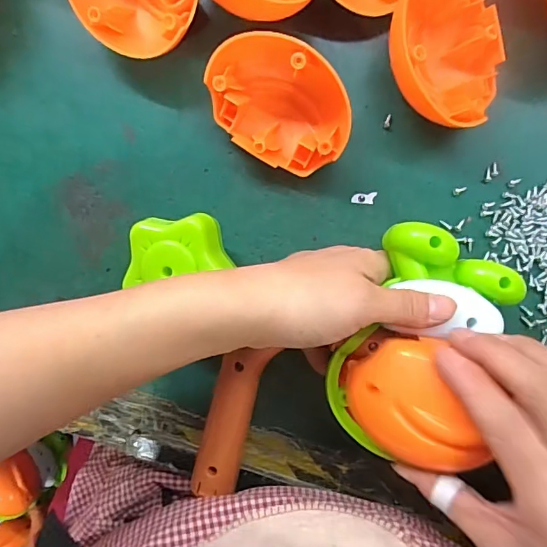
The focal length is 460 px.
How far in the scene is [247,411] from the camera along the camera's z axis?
11.32 inches

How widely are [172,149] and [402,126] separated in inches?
6.13

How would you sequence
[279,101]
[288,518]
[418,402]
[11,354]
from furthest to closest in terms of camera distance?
[279,101] > [288,518] > [418,402] > [11,354]

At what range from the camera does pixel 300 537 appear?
238mm

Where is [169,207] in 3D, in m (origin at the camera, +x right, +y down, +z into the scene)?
(-0.072, -0.046, 0.316)

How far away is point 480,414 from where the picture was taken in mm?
201

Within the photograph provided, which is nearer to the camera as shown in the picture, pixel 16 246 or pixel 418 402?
pixel 418 402

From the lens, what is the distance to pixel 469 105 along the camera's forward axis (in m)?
0.275

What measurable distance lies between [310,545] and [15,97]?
33.7cm

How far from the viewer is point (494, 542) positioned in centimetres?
21.5

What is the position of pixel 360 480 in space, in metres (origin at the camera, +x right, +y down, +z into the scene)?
(0.060, 0.143, 0.317)

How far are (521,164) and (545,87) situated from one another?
55 millimetres

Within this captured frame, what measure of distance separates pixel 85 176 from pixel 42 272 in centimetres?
7.5

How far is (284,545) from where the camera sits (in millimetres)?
233

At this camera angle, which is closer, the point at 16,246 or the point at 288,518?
the point at 288,518

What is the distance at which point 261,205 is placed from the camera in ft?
1.026

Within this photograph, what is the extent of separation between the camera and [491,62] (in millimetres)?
281

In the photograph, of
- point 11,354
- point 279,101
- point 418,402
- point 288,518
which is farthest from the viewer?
point 279,101

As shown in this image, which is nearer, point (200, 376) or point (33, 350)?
point (33, 350)

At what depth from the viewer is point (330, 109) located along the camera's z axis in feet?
0.968

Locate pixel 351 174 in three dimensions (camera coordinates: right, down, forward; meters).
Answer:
(0.052, -0.066, 0.308)

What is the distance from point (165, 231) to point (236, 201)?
0.211 feet

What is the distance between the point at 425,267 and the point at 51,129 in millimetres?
265
